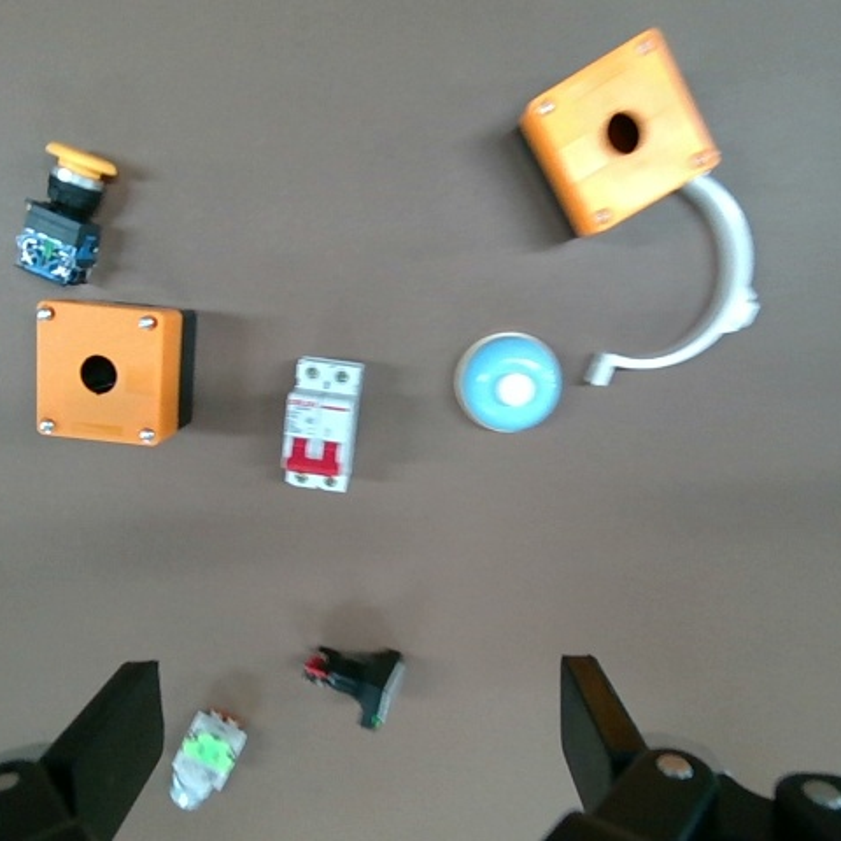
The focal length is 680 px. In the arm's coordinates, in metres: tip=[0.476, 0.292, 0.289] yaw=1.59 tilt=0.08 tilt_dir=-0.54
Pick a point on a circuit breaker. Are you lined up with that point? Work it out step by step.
Circuit breaker: at (321, 410)
Going straight down, the gripper lands at: (402, 433)
Gap right in the image: about -0.043 m
Gap up in the image: about 0.026 m
Image right, in the arm's axes = (cos(yaw), sin(yaw)) = (cos(1.59), sin(1.59)) = (-0.019, 1.000)
Image up, in the arm's axes = (-sin(yaw), cos(yaw)) = (-1.000, -0.019)
Move = gap right * image right + gap up * image up = -0.043 * (-0.019, 1.000) + 0.026 * (-1.000, -0.019) = (-0.025, -0.043) m
Target = tip + move = (0.476, 0.292) + (-0.025, -0.043) = (0.451, 0.249) m
Length of the move = sqrt((-0.025)^2 + (-0.043)^2) = 0.050 m
Lined up (within 0.02 m)? 0.050 >= 0.02, so no
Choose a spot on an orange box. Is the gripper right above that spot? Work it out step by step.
Orange box: at (617, 135)
Going straight down, the gripper lands at: (402, 433)
Gap right in the image: about 0.118 m
Gap up in the image: about 0.173 m
Image right, in the arm's axes = (cos(yaw), sin(yaw)) = (cos(1.59), sin(1.59)) = (-0.019, 1.000)
Image up, in the arm's axes = (-sin(yaw), cos(yaw)) = (-1.000, -0.019)
Move = gap right * image right + gap up * image up = 0.118 * (-0.019, 1.000) + 0.173 * (-1.000, -0.019) = (-0.175, 0.115) m
Target = tip + move = (0.476, 0.292) + (-0.175, 0.115) = (0.301, 0.407) m
Length of the move = sqrt((-0.175)^2 + 0.115^2) = 0.209 m
Lined up (within 0.02 m)? 0.209 >= 0.02, so no
